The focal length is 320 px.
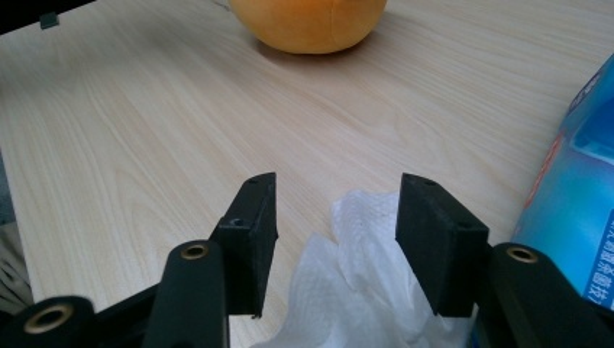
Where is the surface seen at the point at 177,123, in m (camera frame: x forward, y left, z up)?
(0.257, 0.106, 0.041)

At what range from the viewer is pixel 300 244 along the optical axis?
0.584 feet

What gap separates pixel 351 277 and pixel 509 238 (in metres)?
0.090

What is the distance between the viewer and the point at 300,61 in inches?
11.56

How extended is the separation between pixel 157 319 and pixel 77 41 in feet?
1.484

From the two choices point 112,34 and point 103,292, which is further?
point 112,34

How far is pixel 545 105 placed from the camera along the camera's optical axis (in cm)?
22.4

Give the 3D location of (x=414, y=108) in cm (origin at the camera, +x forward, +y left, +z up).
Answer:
(23.7, -8.2, 5.0)

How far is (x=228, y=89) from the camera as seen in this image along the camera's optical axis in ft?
0.915

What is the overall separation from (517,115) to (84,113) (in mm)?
354

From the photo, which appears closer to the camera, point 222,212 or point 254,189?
point 254,189

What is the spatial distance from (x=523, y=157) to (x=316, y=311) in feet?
0.529

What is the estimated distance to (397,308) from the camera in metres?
0.132

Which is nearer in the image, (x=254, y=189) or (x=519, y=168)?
(x=254, y=189)

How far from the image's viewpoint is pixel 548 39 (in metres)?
0.273

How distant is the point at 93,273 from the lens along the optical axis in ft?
0.594

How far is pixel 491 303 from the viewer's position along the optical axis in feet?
0.214

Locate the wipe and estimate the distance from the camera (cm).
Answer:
(358,267), 14.7 cm

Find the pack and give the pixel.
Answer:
(575, 210)
